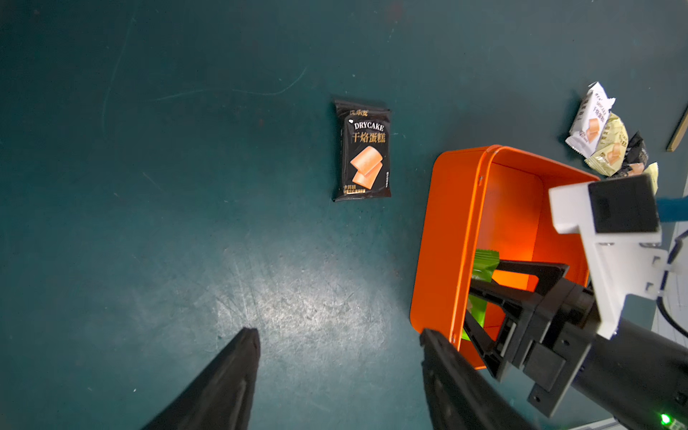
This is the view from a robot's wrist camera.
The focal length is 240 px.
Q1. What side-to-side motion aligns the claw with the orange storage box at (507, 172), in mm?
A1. Relative to the jaws, the side-to-side position of the orange storage box at (507, 172) is 191 millimeters to the right.

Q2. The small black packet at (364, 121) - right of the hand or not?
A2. yes

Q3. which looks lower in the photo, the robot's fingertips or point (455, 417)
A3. In the photo, point (455, 417) appears lower than the robot's fingertips.

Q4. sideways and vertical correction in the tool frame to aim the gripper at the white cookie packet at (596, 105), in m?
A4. To center the white cookie packet at (596, 105) on the tool axis, the gripper moves 0.332 meters to the right and 0.061 meters up.

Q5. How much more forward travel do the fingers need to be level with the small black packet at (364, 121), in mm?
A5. Moving straight along its axis, the tool tip reaches the level of the small black packet at (364, 121) after 138 millimeters.

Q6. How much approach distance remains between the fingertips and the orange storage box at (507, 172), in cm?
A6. The along-axis distance from the fingertips to the orange storage box at (507, 172) works out to 20.3 centimeters.

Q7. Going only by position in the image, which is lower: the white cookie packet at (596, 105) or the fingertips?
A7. The fingertips are lower in the image.

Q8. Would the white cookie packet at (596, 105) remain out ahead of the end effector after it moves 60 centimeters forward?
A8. no

